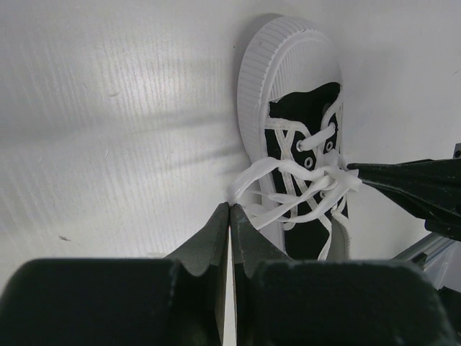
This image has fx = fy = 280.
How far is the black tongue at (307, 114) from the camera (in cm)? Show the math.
Physical size: about 3.3 cm
Edges: (302, 92), (313, 133)
Size in pixels = sqrt((313 - 302)^2 + (133 - 92)^2) = 42 px
Depth = focal length * physical size / size in pixels = 280 * 3.3 / 42 = 22.0 cm
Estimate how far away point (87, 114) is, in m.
0.17
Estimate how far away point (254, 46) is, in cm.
19.4
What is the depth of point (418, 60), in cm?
34.0
